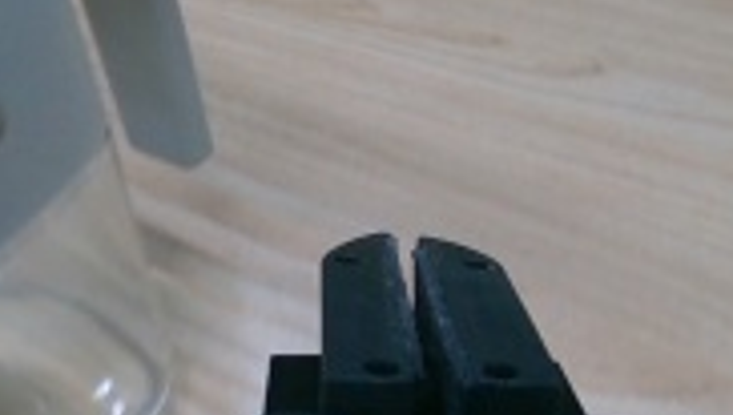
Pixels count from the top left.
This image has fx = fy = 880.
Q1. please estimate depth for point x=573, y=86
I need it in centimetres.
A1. 27.3 cm

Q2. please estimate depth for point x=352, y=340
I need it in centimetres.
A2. 8.4 cm

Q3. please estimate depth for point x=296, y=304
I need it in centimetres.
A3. 21.1 cm

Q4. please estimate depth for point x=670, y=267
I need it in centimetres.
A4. 21.7 cm

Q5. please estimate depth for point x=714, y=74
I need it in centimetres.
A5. 27.6 cm

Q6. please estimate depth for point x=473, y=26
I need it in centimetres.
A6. 30.0 cm

